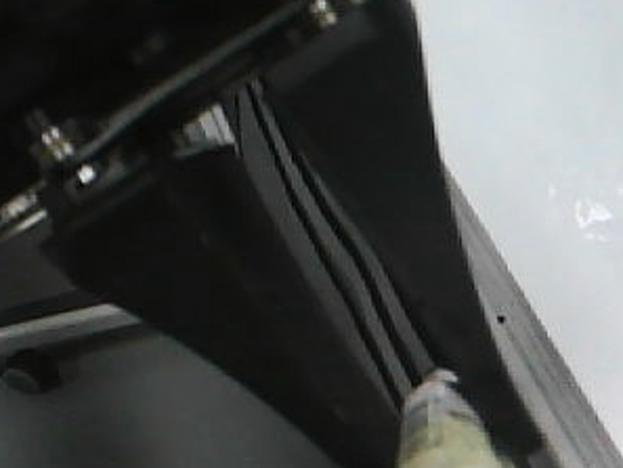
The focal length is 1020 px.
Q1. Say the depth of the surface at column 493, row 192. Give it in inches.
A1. 14.5 in

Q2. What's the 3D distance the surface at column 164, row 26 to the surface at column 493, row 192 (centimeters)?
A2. 23.4 cm

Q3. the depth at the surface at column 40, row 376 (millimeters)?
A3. 1382 mm

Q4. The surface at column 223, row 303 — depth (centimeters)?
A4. 15.7 cm

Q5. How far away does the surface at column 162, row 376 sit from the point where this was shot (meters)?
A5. 1.399 m

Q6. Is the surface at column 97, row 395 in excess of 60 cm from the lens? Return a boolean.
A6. true

